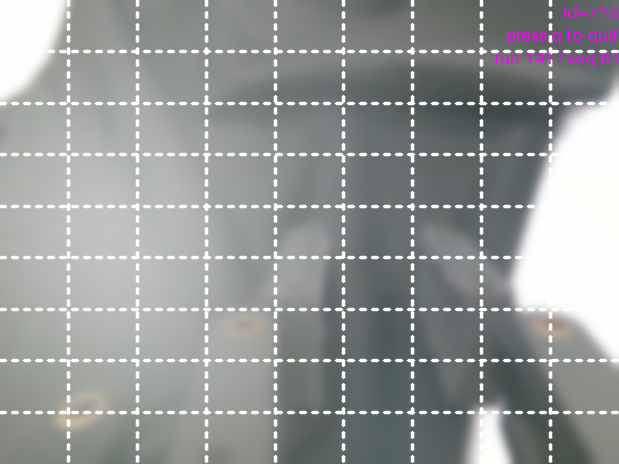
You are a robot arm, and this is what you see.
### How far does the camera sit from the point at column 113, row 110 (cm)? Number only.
18.4

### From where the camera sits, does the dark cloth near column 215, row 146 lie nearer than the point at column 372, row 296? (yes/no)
No.

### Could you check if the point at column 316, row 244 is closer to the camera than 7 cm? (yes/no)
No.

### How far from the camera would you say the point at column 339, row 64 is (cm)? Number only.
17.6

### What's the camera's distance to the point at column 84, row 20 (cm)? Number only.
20.3

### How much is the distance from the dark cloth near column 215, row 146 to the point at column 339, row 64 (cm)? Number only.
6.2

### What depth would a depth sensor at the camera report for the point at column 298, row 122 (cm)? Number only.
17.5

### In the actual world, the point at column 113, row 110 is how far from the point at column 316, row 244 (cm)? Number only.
13.3

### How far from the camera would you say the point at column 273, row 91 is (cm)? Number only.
17.9

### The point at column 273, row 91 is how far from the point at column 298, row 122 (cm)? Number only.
1.8

